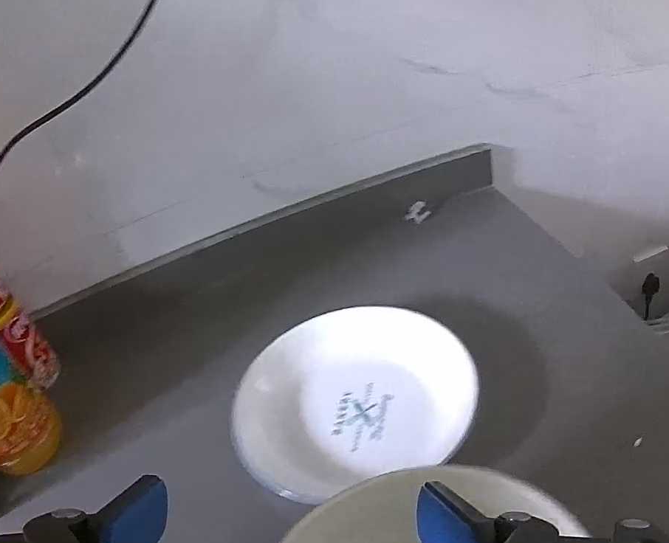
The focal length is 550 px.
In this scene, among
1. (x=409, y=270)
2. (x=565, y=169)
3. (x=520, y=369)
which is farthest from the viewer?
(x=565, y=169)

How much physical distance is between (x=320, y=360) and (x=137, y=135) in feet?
0.893

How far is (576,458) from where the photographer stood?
34.0cm

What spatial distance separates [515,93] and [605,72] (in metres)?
0.145

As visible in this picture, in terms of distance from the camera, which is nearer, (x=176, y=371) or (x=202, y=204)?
(x=176, y=371)

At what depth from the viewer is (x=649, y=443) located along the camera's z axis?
333mm

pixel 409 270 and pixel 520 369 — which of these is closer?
pixel 520 369

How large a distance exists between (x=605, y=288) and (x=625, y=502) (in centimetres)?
21.3

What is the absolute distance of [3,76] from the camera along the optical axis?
1.346ft

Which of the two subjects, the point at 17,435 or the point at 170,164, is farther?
the point at 170,164

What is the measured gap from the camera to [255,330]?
1.680 ft

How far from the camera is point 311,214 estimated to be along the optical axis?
577 mm

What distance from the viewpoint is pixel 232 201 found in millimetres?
558

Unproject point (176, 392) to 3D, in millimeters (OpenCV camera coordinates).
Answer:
(-142, 107, 471)

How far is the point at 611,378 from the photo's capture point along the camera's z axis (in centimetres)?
38.5

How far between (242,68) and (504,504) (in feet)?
1.406

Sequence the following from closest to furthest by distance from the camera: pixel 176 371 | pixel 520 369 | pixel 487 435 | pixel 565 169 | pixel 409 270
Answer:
pixel 487 435
pixel 520 369
pixel 176 371
pixel 409 270
pixel 565 169

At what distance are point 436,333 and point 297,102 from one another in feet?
0.867

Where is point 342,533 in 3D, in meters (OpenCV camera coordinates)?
(0.005, 0.121, 0.234)

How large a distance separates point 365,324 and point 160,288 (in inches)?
9.51

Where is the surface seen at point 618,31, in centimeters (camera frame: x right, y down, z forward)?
(35.8, -31.4, 58.1)

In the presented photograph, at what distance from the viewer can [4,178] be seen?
1.507 feet

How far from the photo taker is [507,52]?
1.832 ft
